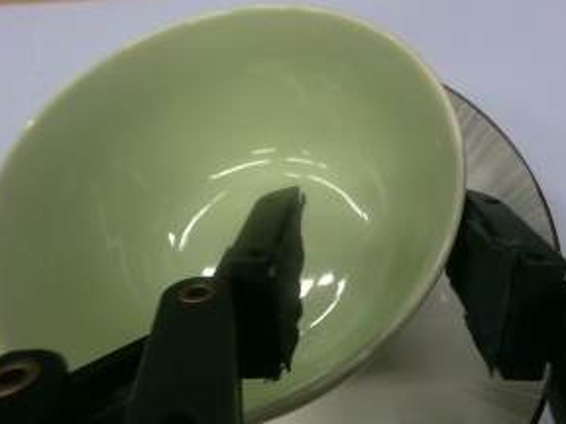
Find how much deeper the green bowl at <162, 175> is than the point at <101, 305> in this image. approx. 42mm
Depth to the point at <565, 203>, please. approx. 154mm
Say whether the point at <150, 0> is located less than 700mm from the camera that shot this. yes
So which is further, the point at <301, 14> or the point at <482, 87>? the point at <482, 87>
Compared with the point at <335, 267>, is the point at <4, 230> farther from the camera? no
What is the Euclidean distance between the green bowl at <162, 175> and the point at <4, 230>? approx. 50mm
